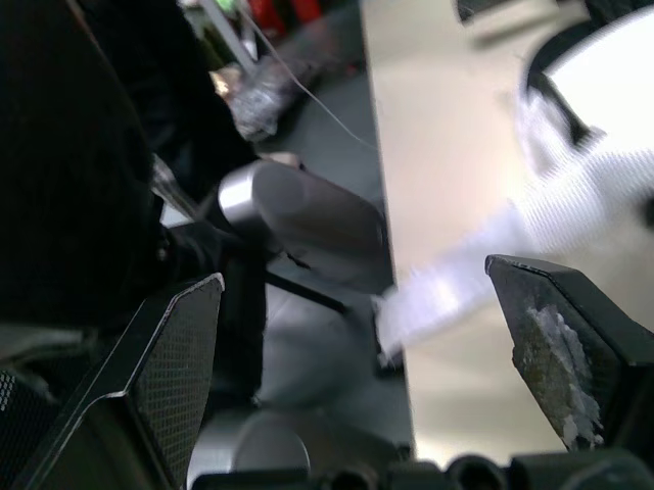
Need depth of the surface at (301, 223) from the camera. 39.5 centimetres.
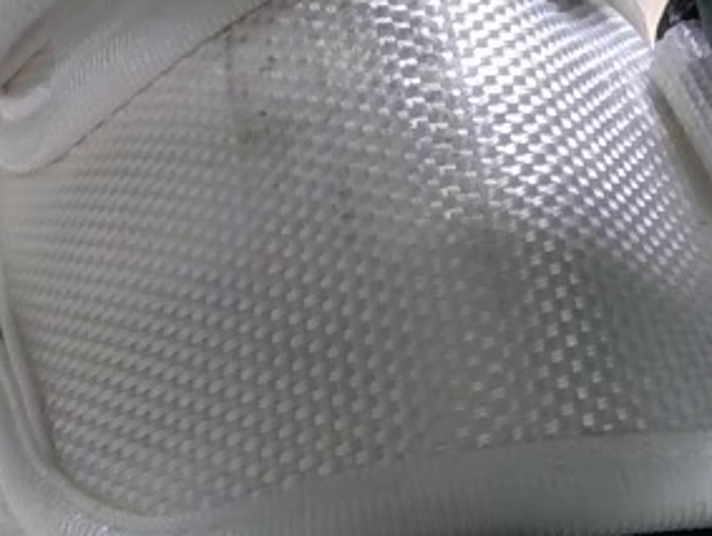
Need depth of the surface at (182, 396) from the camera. 7.5 centimetres.
